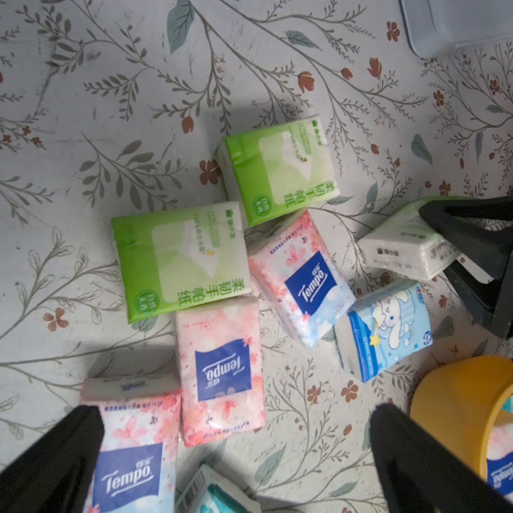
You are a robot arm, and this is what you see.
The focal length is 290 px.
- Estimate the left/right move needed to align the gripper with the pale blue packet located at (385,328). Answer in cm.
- The left/right displacement of the pale blue packet located at (385,328) relative to the tool tip is 11.4 cm right.
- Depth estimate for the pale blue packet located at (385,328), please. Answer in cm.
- The range from the camera to the pale blue packet located at (385,328) is 21.3 cm.
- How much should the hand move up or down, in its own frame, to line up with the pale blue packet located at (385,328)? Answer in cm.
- For the arm to point straight at the pale blue packet located at (385,328), its up/down shift in the gripper frame is 5.2 cm down.
